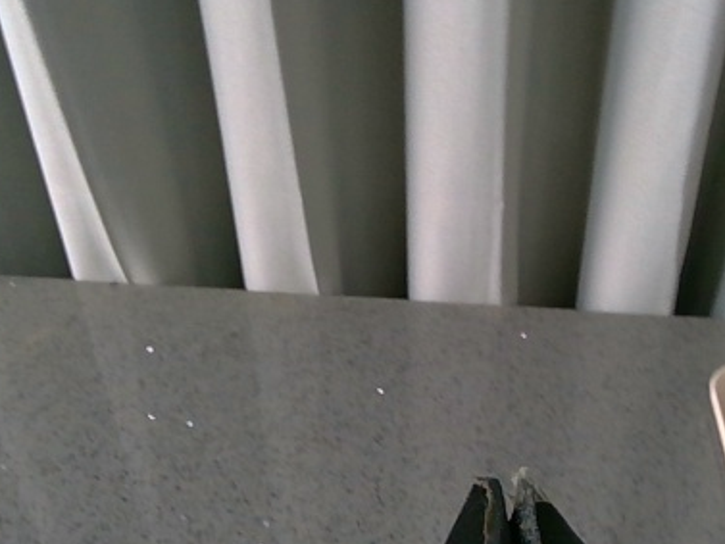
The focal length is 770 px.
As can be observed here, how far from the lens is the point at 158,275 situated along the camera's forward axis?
62.9 cm

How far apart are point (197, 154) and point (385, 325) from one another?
19.4 centimetres

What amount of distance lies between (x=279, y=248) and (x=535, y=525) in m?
0.51

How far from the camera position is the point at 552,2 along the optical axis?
48.9 cm

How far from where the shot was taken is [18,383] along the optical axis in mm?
520

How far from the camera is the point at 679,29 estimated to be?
1.486ft

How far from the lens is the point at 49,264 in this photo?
67.0 centimetres

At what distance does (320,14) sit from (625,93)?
0.20 metres

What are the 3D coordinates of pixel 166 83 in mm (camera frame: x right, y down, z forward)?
(-137, -132, 568)

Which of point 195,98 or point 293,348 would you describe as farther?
point 195,98

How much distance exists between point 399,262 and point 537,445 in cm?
21.9

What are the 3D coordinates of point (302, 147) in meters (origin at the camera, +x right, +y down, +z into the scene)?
(-0.039, -0.083, 0.533)

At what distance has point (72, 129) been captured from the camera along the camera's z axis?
1.775 ft

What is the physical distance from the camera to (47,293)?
626 millimetres

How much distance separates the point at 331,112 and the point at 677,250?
26.3 cm

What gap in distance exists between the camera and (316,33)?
19.93 inches

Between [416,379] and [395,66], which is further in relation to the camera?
[395,66]

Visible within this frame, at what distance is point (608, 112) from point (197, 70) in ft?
0.95

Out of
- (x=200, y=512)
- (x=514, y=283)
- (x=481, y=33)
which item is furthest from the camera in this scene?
(x=514, y=283)

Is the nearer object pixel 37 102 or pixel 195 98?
pixel 37 102

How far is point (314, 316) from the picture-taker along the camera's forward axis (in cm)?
57.9

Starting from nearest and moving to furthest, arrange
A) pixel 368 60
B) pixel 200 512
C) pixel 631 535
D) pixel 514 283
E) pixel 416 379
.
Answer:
pixel 631 535 < pixel 200 512 < pixel 416 379 < pixel 368 60 < pixel 514 283

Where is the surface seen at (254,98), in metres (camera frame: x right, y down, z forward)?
(-0.069, -0.111, 0.517)
